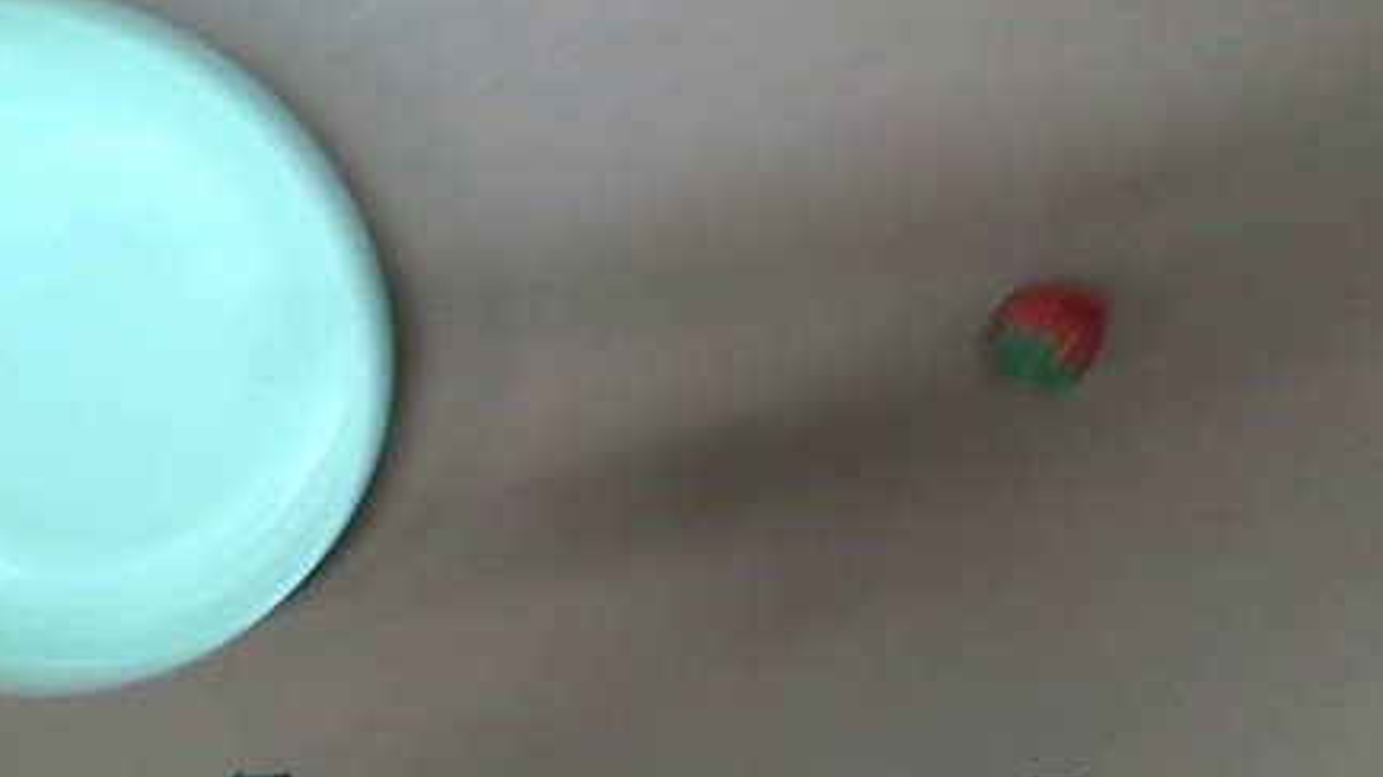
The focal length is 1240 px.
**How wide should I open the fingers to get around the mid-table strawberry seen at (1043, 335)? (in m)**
Maybe 0.033 metres.

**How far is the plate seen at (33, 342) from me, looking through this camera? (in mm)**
Roughly 361 millimetres from the viewpoint.

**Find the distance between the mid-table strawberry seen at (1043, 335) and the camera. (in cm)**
Roughly 36.9 centimetres.

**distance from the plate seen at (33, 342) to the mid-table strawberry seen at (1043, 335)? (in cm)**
Estimated: 29.9 centimetres.

